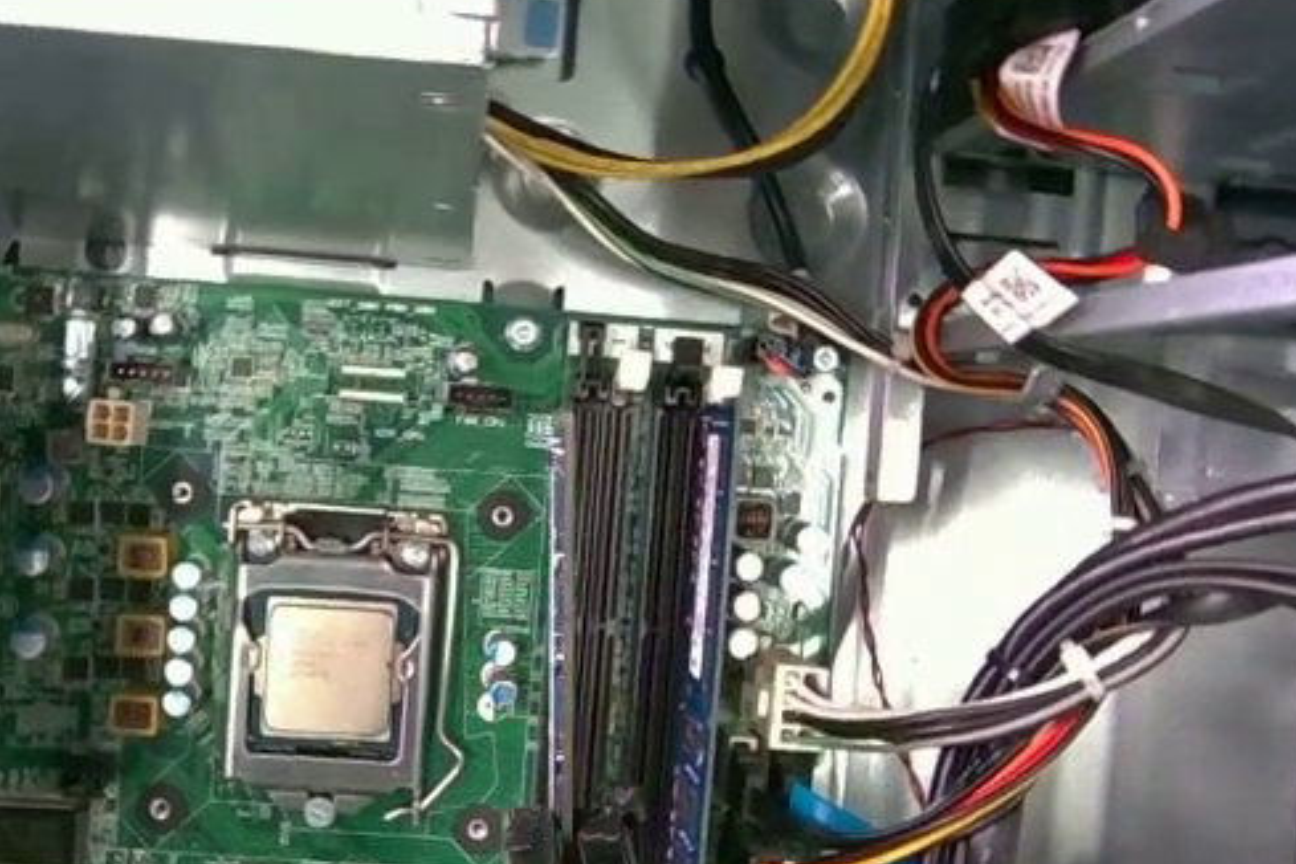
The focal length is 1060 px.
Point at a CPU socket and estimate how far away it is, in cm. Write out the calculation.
Position in the image: (343, 592)
Endpoints: (332, 795), (343, 507)
Span in the image = sqrt((343 - 332)^2 + (795 - 507)^2) = 288 px
Physical span: about 6.7 cm
Distance = focal length * physical span / span in the image = 1060 * 6.7 / 288 = 24.7 cm
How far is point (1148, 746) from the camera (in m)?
0.28
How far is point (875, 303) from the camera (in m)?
0.26
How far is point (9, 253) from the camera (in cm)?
25.0
